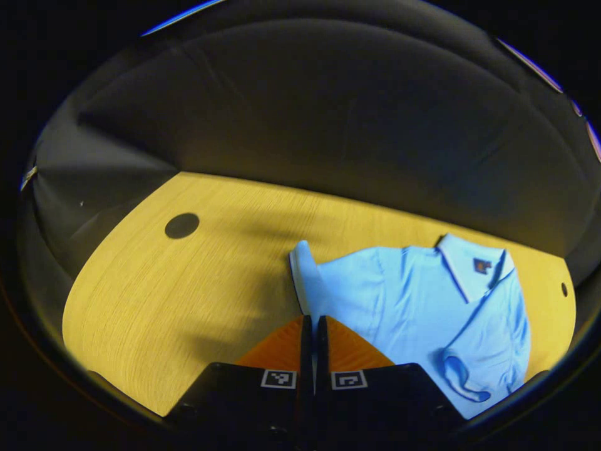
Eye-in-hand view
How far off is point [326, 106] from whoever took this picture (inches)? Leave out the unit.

7.3

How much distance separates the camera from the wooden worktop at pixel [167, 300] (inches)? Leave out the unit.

7.2

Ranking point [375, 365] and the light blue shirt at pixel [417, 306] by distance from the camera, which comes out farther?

light blue shirt at pixel [417, 306]

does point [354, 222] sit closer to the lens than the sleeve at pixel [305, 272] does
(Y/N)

N

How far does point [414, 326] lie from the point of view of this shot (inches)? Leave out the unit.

6.9

